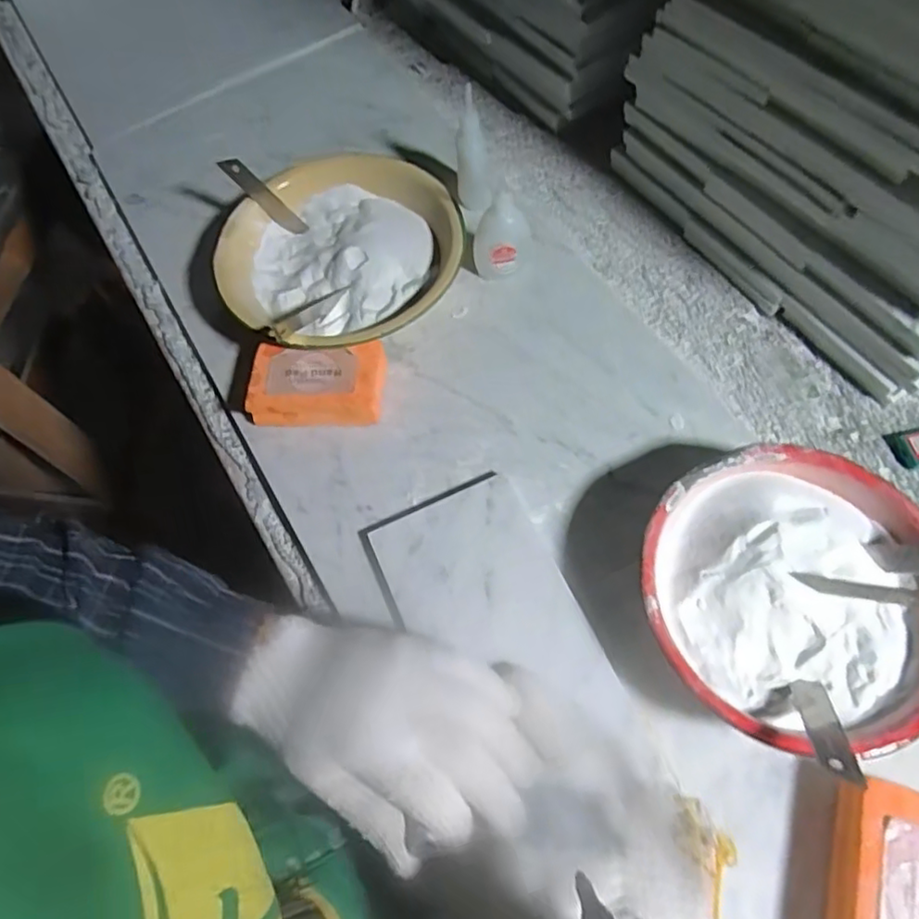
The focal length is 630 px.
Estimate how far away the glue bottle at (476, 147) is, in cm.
51.4
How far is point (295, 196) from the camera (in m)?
0.47
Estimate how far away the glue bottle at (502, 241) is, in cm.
48.5
